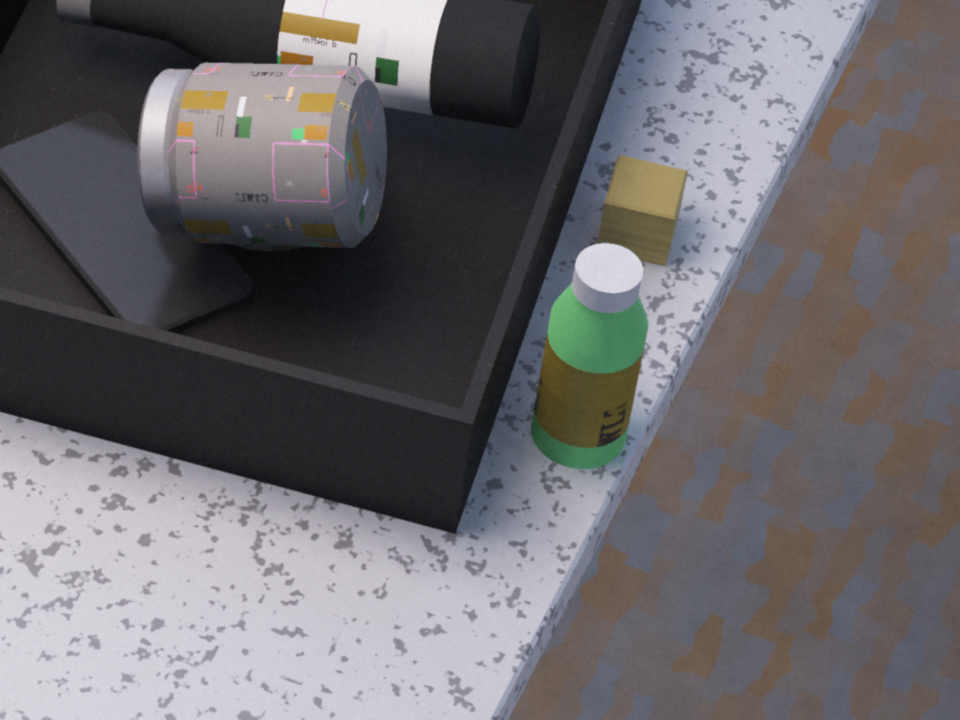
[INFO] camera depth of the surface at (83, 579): 1.61 m
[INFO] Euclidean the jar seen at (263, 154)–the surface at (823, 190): 1.58 m
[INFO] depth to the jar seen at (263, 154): 1.64 m
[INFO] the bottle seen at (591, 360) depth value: 1.63 m
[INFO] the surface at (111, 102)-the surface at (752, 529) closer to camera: The surface at (111, 102)
